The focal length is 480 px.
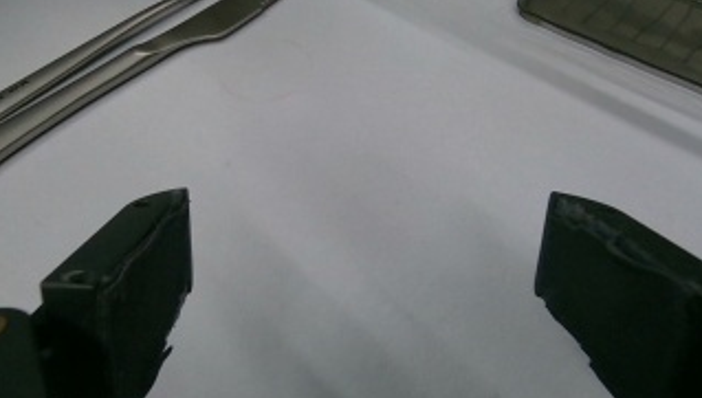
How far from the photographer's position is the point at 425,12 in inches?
8.41

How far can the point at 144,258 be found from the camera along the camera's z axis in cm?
7.0

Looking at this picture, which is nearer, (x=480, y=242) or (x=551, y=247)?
(x=551, y=247)

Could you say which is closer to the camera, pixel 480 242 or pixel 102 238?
pixel 102 238

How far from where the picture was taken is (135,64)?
192 millimetres

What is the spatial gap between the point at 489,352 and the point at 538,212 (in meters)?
0.05

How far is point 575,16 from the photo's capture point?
197 mm

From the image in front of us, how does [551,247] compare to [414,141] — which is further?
[414,141]

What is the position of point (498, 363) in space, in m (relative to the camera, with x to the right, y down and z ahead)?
(0.037, 0.041, 0.124)

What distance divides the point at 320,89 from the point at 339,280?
0.08m

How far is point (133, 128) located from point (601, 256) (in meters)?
0.16

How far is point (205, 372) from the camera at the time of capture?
0.12 m

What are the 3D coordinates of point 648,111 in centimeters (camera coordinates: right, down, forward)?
(10.7, -3.2, 18.0)

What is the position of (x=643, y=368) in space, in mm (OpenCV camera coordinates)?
(42, 24, 72)

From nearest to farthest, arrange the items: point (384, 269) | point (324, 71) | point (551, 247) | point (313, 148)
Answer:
1. point (551, 247)
2. point (384, 269)
3. point (313, 148)
4. point (324, 71)

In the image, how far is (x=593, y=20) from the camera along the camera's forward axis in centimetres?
19.3

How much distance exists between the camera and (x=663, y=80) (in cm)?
18.9

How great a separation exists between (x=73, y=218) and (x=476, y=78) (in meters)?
0.15

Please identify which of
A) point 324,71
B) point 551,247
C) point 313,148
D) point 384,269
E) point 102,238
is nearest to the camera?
point 102,238

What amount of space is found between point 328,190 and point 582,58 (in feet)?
0.40

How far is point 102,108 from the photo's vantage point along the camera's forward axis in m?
0.18

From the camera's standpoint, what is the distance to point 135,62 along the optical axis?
19.2 cm

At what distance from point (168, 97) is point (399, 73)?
92 mm
